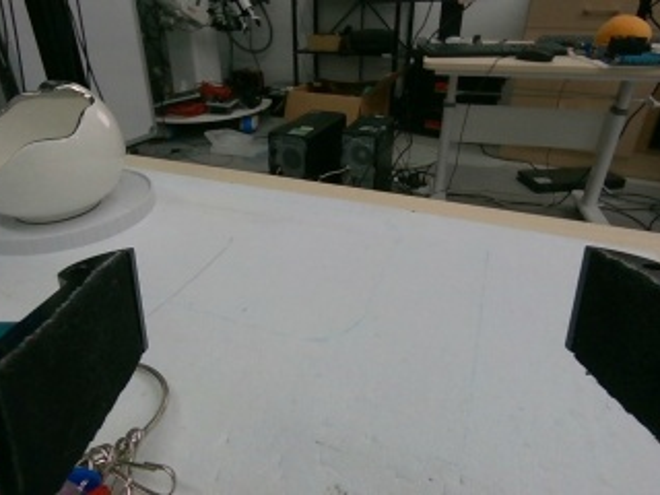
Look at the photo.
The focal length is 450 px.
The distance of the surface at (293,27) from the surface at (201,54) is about sixty-four centimetres.
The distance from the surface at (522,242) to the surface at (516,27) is two hundred seventy-one centimetres.
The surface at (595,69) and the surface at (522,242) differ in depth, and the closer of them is the surface at (522,242).
